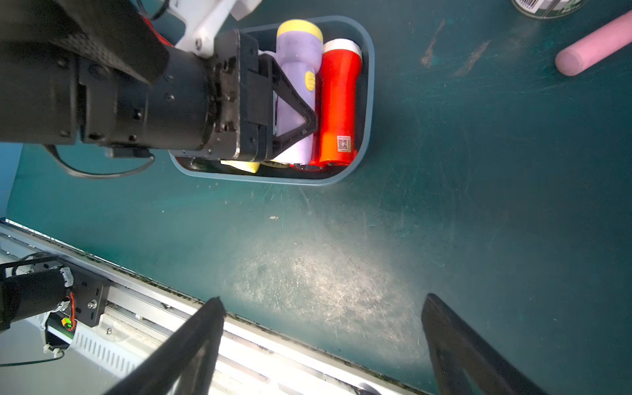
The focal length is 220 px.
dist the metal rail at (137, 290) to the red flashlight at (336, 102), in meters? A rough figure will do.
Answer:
My estimate is 0.39 m.
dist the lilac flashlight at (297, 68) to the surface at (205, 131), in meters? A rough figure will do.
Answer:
My estimate is 0.12 m.
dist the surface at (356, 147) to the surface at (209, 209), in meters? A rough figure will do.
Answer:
My estimate is 0.23 m.
